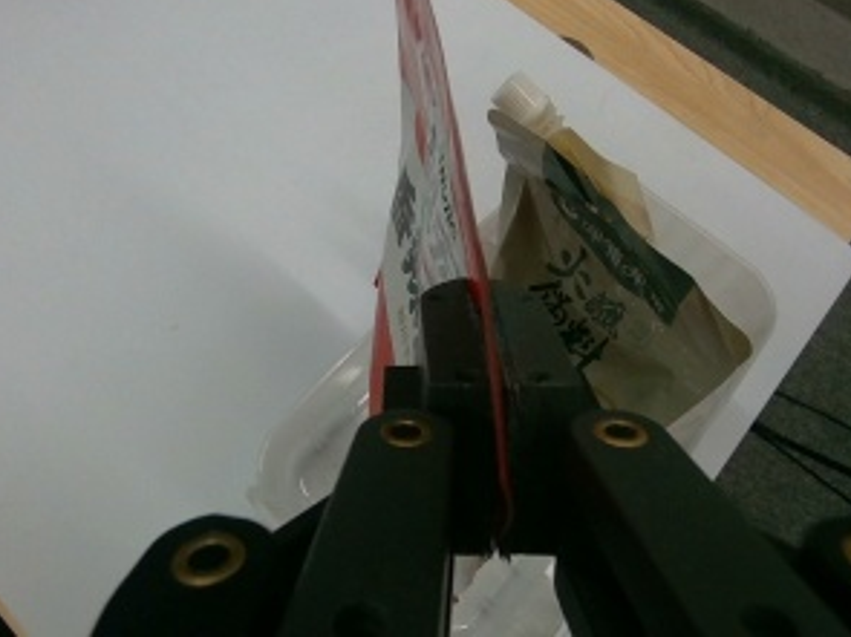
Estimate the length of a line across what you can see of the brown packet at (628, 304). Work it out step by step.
Real span ≈ 12.9 cm
Edge pixels: (502, 155), (705, 395)
Span in the image = √((705 - 502)² + (395 - 155)²) = 314 px
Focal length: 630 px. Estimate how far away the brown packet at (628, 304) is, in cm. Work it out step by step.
Distance = focal length × real span / span in the image = 630 × 12.9 / 314 = 25.9 cm
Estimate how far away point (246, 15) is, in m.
0.46
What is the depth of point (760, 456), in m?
1.01
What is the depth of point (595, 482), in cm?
6.4
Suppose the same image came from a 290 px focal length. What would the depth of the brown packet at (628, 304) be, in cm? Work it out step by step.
Distance = focal length × real span / span in the image = 290 × 12.9 / 314 = 11.9 cm
